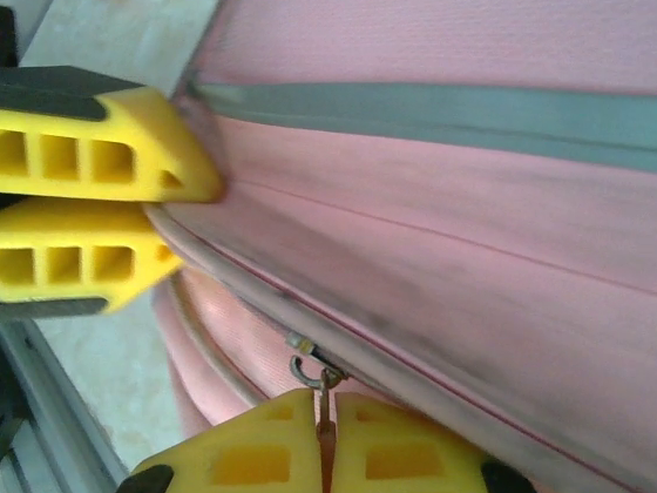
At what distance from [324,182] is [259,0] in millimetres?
73

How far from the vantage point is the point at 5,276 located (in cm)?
11.4

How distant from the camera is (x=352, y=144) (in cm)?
10.5

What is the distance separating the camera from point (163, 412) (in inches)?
9.92

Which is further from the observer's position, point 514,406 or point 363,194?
point 363,194

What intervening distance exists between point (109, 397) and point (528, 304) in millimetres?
275

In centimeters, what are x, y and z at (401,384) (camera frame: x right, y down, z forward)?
(1.2, 2.3, 7.6)

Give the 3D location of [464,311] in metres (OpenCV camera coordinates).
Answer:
(0.025, 0.012, 0.085)

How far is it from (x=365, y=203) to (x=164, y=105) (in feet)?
0.224

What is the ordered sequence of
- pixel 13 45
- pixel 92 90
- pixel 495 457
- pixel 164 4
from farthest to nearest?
1. pixel 164 4
2. pixel 13 45
3. pixel 92 90
4. pixel 495 457

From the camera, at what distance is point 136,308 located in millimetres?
288

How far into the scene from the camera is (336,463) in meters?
0.065

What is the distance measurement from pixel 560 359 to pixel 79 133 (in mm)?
111

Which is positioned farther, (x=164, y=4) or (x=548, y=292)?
(x=164, y=4)

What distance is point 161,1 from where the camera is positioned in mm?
376

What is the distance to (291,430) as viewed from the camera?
0.074 m

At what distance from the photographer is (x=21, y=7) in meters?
0.549

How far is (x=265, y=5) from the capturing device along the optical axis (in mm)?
140

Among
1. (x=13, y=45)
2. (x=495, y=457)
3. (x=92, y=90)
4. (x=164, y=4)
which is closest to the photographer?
(x=495, y=457)

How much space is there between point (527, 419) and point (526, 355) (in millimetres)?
10

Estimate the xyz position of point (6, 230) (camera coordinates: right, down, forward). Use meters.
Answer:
(-0.078, -0.004, 0.109)

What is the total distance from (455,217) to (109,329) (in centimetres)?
27.3

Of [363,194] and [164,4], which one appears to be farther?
[164,4]
